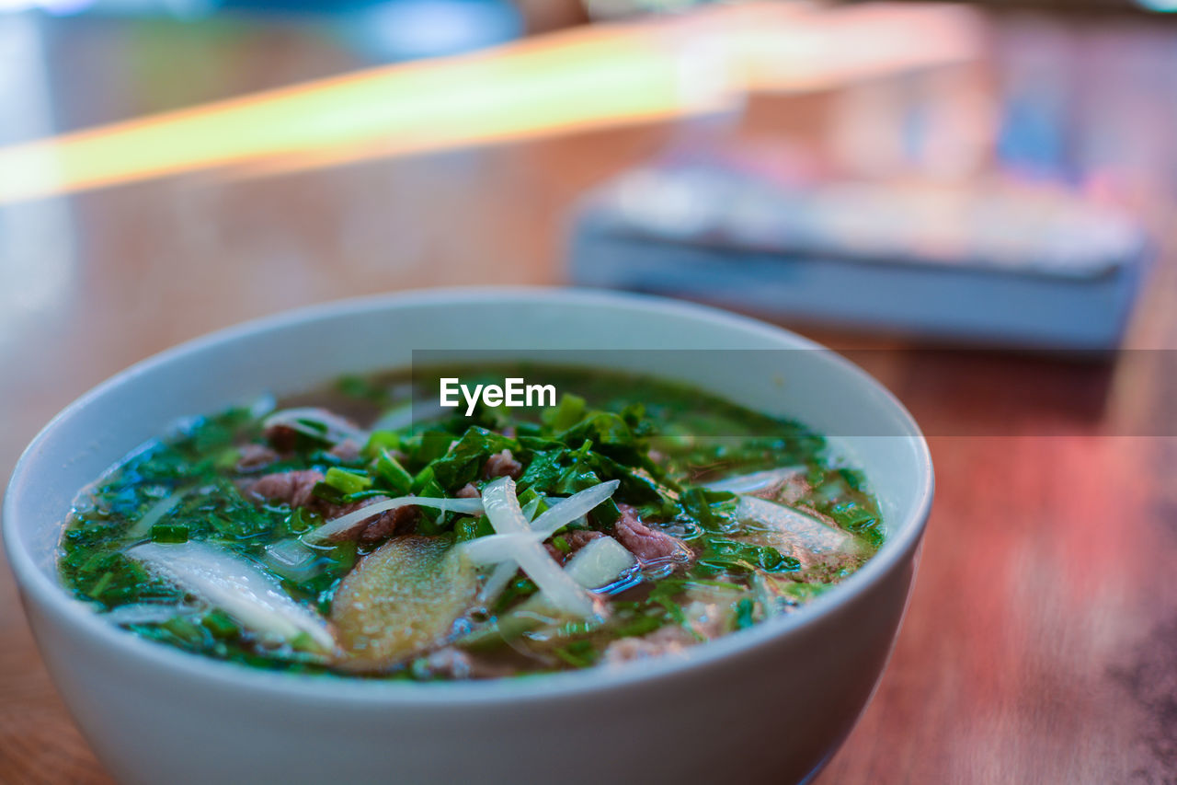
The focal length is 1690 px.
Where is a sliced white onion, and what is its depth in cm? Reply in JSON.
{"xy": [234, 588], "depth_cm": 31.0}
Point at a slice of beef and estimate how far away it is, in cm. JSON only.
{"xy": [306, 499], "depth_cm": 34.3}
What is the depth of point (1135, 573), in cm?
39.4
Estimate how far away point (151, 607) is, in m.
0.30
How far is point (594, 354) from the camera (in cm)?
41.3
